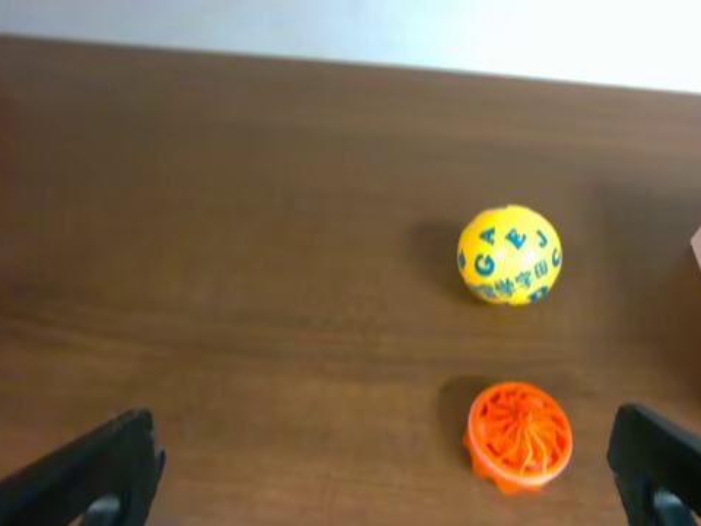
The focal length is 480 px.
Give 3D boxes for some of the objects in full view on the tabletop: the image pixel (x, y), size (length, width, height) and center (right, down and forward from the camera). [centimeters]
- yellow ball: [511, 254], [6.1, 4.1, 6.5], [9.7, 0.6, 29.4] cm

